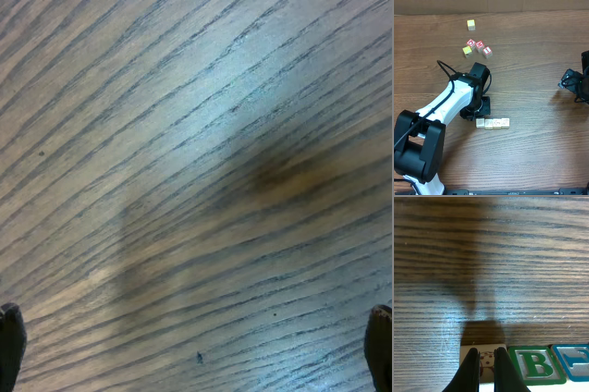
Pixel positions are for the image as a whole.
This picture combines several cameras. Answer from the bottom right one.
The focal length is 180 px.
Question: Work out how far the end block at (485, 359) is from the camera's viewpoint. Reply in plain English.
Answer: Estimated at 10.3 centimeters.

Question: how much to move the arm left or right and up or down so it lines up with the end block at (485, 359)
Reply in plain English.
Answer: The offset is 0.1 centimeters to the right and 0.7 centimeters down.

